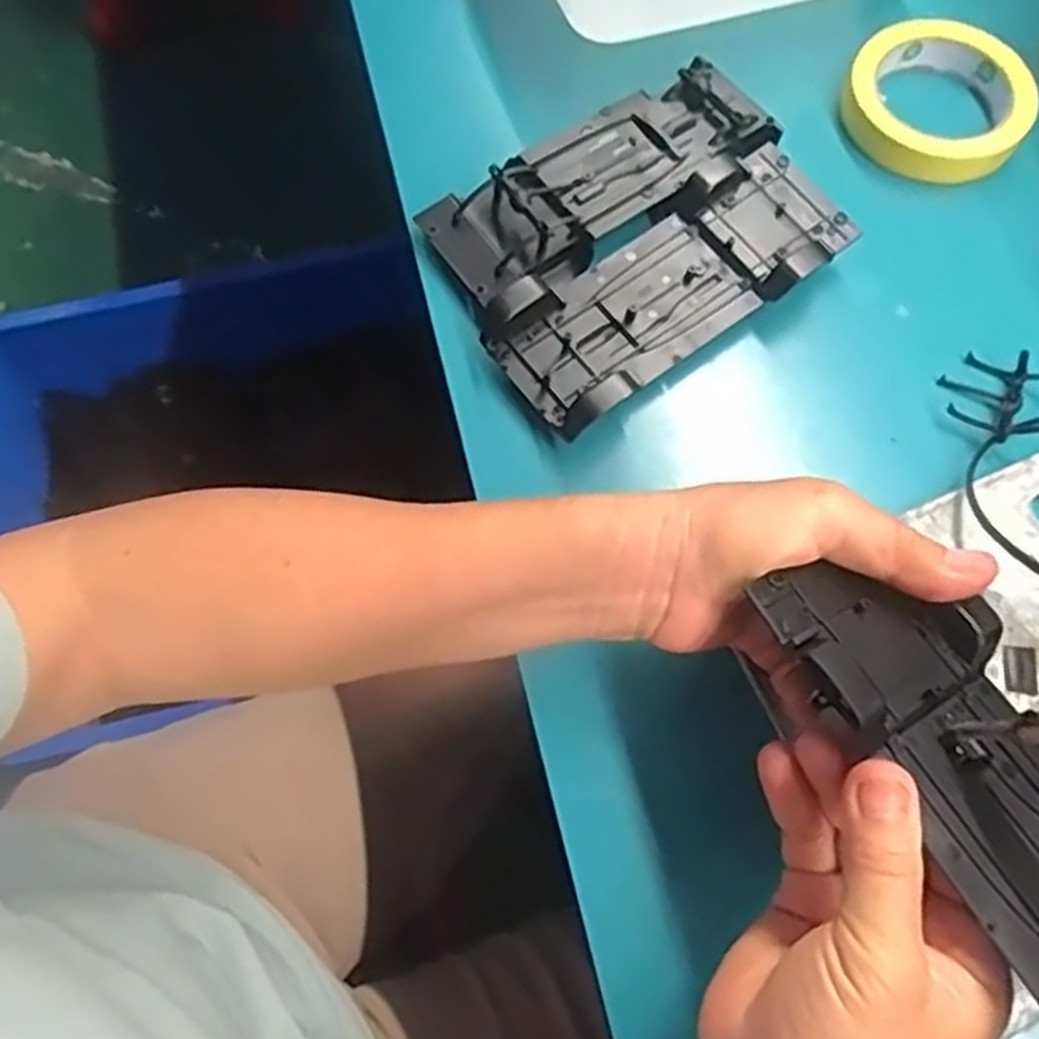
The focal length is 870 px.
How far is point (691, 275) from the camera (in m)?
0.42
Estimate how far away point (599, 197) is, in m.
0.45
